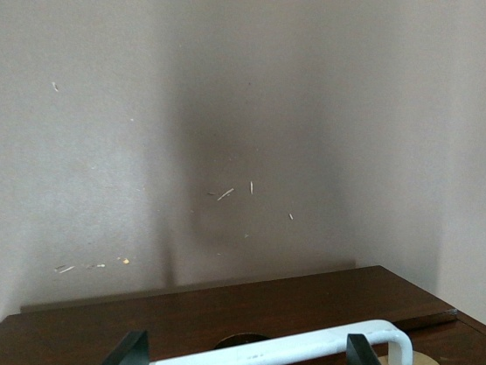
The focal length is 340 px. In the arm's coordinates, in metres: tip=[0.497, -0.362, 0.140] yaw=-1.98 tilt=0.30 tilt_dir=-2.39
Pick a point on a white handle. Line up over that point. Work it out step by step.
White handle: pixel (275, 355)
Going straight down, the gripper lands at: (247, 342)
Error right in the picture: about 0.013 m
Error up in the picture: about -0.007 m
Picture right, in the arm's axes = (cos(yaw), sin(yaw)) = (cos(-1.98), sin(-1.98)) = (-0.398, -0.917)
Picture up, in the arm's axes = (-sin(yaw), cos(yaw)) = (0.917, -0.398)
Move = error right * picture right + error up * picture up = 0.013 * (-0.398, -0.917) + (-0.007) * (0.917, -0.398) = (-0.012, -0.009) m
Target = tip + move = (0.497, -0.362) + (-0.012, -0.009) = (0.485, -0.371) m
Length of the move = sqrt((-0.012)^2 + (-0.009)^2) = 0.015 m
Lined up before the move (within 0.02 m)? 0.015 < 0.02, so yes
